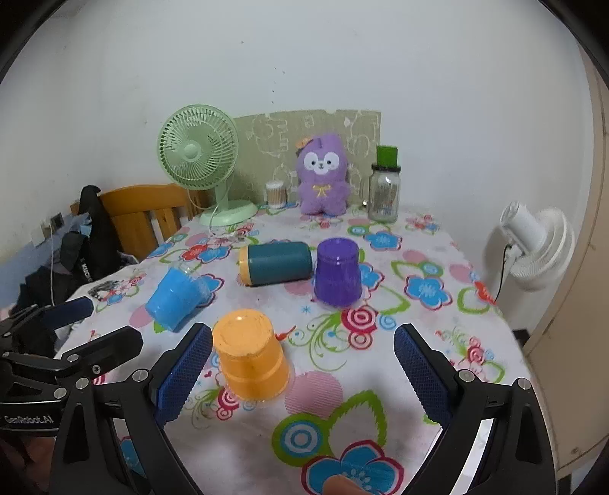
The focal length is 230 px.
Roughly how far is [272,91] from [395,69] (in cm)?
35.7

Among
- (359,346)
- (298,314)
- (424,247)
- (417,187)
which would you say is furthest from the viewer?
(417,187)

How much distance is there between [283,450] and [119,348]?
15.9 cm

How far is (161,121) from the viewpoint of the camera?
600 millimetres

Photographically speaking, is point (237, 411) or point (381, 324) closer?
point (237, 411)

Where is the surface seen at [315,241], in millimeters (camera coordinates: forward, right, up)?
(485, 26, 40)

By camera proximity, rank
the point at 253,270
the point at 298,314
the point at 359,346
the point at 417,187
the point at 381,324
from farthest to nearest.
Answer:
the point at 417,187 → the point at 253,270 → the point at 298,314 → the point at 381,324 → the point at 359,346

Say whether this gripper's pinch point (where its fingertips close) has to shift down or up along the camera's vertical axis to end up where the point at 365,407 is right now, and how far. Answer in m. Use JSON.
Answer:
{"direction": "down", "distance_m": 0.105}

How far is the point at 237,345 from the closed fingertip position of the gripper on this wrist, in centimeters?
7.5

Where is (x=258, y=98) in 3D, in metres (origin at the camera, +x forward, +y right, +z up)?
(0.550, -0.127, 0.469)

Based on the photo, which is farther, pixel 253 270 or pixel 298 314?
pixel 253 270

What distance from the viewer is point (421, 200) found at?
0.637m

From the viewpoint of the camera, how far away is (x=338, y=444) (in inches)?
6.26

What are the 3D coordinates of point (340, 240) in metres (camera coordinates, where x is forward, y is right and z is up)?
(0.307, 0.050, 0.027)

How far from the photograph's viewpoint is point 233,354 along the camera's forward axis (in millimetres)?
165

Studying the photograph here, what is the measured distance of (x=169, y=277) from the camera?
287mm

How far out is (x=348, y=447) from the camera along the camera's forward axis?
0.507 ft

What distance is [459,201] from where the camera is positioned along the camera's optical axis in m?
0.610

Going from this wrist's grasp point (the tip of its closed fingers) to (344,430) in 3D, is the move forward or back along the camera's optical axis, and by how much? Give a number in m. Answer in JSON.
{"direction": "forward", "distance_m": 0.041}

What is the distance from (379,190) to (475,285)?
1.005 ft

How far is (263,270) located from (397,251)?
0.259 m

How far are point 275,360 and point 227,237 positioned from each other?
0.392 metres

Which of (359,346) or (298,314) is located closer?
(359,346)

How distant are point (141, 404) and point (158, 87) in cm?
92.3

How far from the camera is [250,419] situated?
0.605 ft

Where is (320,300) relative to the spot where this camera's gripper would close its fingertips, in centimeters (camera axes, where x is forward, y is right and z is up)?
(19.8, 2.4, -2.0)

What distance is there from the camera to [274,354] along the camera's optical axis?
188 millimetres
